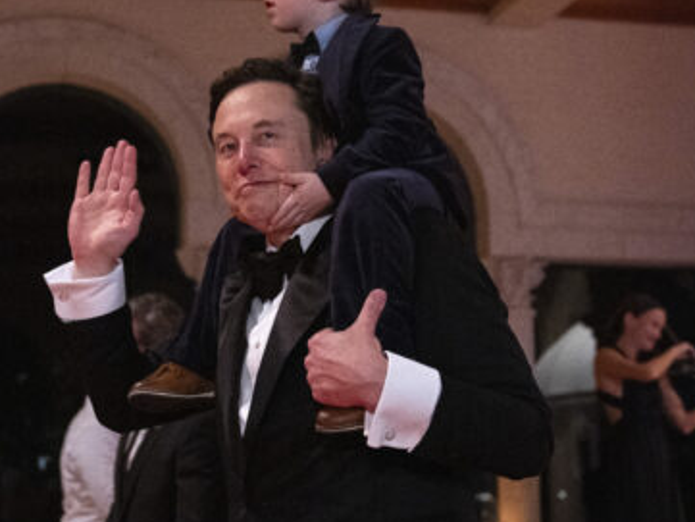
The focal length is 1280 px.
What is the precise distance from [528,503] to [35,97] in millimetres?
3952

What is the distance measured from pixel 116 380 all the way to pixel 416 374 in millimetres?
473

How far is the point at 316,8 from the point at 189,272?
5598 mm

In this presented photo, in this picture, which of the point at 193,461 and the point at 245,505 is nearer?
the point at 245,505

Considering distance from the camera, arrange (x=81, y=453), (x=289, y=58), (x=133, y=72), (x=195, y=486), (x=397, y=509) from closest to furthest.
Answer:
(x=397, y=509) < (x=289, y=58) < (x=195, y=486) < (x=81, y=453) < (x=133, y=72)

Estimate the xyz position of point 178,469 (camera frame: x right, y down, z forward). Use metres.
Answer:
(-0.42, 0.52, 3.17)

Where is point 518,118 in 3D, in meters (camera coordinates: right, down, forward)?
(1.08, -0.91, 8.30)

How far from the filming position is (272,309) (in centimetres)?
164

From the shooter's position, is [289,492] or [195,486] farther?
[195,486]

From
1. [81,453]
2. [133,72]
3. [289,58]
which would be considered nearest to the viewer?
[289,58]

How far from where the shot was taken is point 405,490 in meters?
1.47

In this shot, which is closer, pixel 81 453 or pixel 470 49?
pixel 81 453

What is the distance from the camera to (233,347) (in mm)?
1619

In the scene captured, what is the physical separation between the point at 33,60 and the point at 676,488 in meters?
4.34

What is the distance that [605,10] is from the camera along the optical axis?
849cm

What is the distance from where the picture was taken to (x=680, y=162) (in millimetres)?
8560

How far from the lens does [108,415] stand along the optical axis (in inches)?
67.1

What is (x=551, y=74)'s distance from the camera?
27.6 feet

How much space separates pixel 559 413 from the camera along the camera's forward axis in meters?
8.82

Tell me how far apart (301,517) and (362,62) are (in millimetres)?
816

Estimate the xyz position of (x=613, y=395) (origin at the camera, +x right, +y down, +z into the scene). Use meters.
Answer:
(1.27, 0.65, 6.23)

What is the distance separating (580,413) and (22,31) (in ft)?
14.5

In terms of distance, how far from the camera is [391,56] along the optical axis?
6.71 feet
